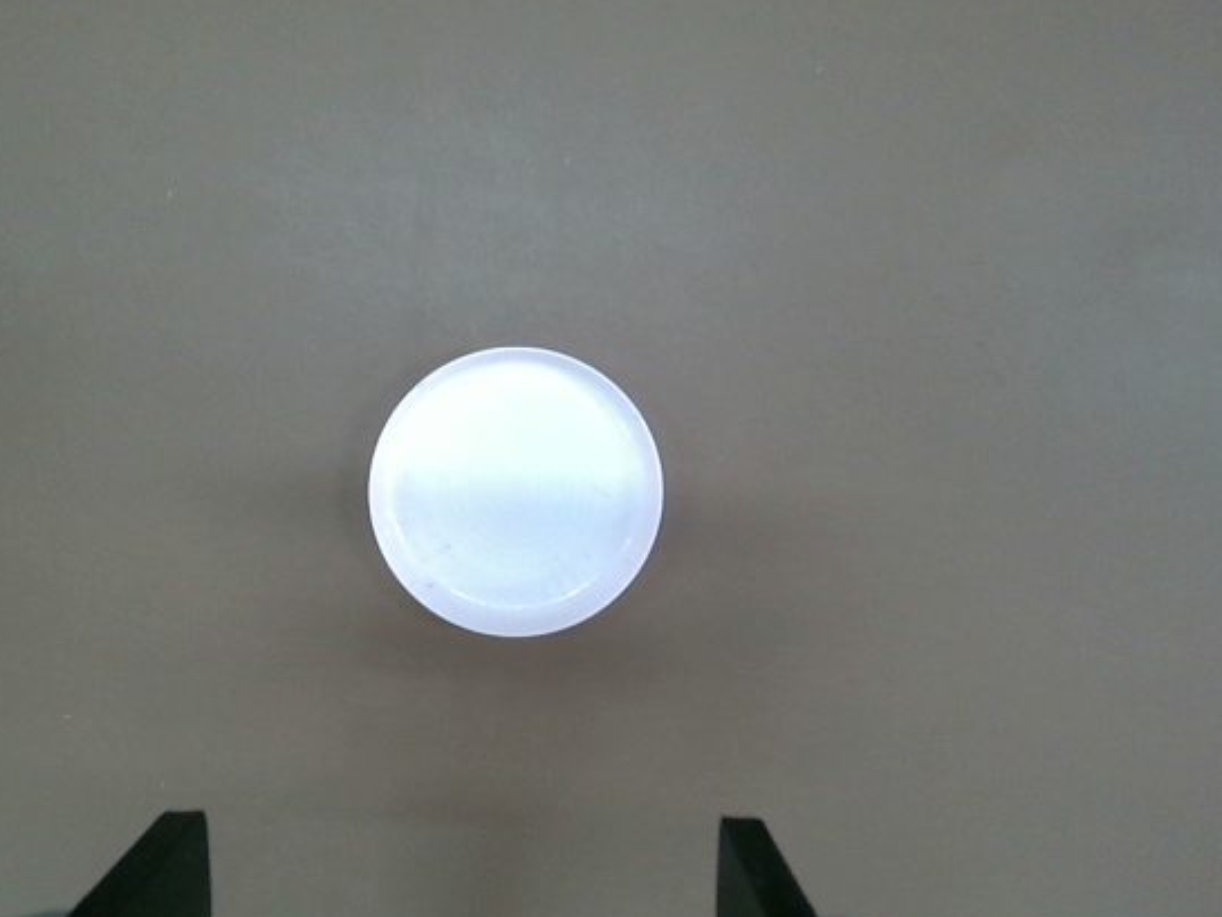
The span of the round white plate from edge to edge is eighteen centimetres.
